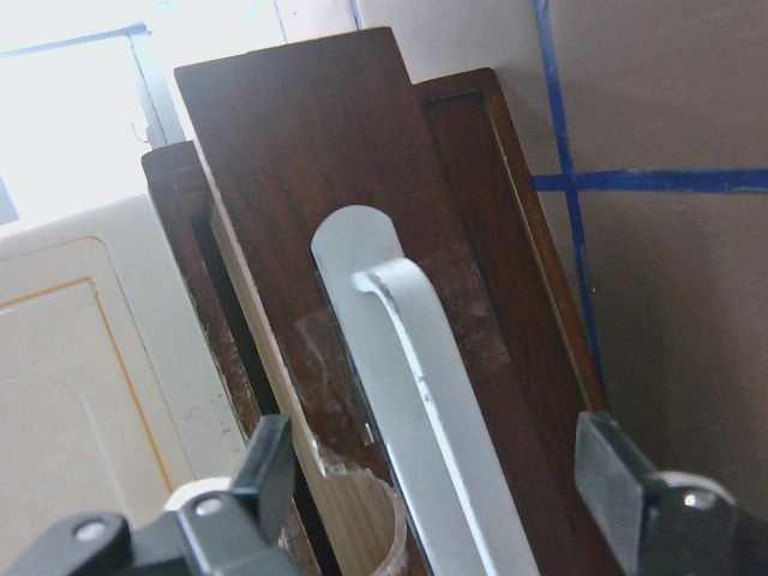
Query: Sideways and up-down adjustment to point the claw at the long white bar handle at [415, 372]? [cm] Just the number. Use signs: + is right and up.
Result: [-0.5, +1.4]
